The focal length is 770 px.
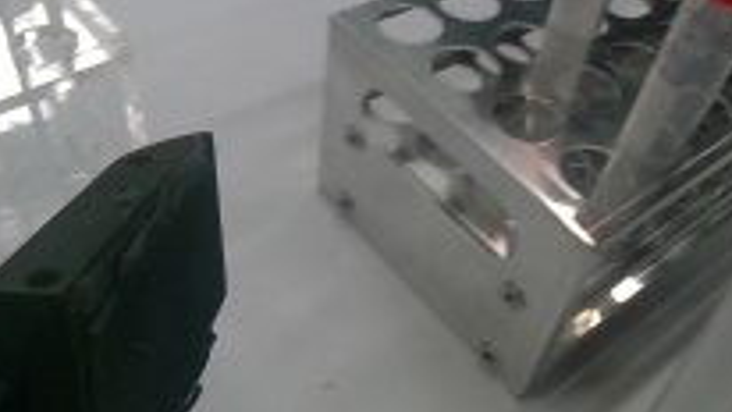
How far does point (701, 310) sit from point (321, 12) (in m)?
0.204

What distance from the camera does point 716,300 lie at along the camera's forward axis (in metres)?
0.257

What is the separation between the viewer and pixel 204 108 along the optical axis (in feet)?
0.978

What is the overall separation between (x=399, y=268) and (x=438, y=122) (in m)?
0.065

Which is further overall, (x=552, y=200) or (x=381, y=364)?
(x=381, y=364)

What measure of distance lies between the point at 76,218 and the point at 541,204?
0.124 metres

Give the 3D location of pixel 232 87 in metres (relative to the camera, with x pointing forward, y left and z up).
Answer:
(0.307, 0.052, 0.047)

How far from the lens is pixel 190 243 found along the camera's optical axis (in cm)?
8.9

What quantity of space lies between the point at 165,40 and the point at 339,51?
0.415ft

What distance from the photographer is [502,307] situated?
211 millimetres

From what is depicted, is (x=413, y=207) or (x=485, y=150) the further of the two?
(x=413, y=207)

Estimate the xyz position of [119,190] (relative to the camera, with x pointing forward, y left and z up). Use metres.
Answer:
(0.084, 0.026, 0.002)

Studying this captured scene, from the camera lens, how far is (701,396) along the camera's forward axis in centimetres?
18.1

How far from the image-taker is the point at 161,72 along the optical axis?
30.9 centimetres

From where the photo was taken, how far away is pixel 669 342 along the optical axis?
0.244 meters

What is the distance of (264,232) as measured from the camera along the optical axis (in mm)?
260

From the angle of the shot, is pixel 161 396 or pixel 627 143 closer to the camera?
pixel 161 396

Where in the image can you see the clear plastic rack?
(8,44)
